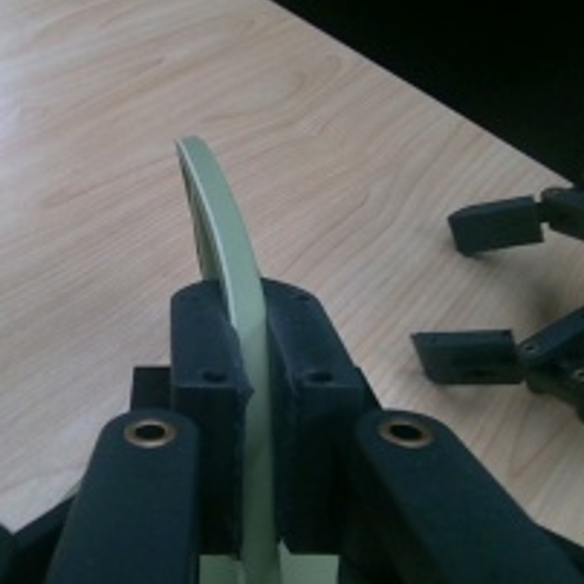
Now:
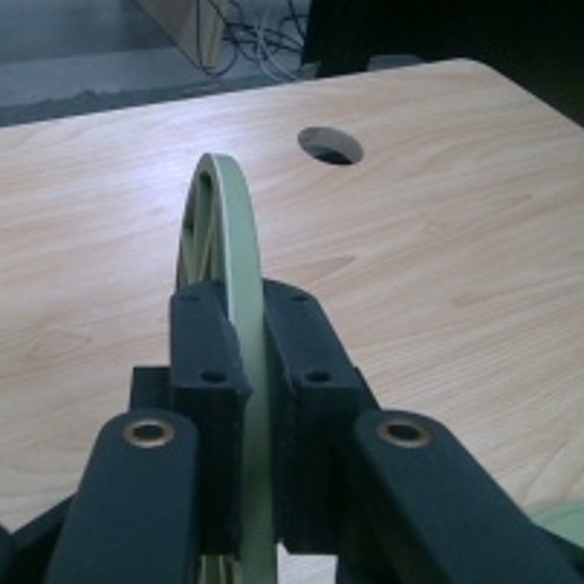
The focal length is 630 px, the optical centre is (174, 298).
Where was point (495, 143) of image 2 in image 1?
[128, 4]
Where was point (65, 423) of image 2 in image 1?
out of view
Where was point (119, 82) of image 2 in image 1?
out of view
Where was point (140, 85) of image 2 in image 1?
out of view
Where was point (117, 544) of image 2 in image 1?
on the gripper
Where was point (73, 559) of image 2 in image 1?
on the gripper
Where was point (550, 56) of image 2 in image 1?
out of view
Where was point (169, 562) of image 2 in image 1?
on the gripper
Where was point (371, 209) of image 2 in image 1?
out of view
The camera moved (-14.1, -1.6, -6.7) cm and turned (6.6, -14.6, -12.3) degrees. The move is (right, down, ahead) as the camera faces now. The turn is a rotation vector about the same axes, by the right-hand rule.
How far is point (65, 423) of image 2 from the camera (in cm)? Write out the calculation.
Same point in image 1: out of view, so can't triangulate
Depth by eye: about 27.7 cm
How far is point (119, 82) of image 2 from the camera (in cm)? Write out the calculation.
Same point in image 1: out of view, so can't triangulate
Depth by eye: about 163.9 cm
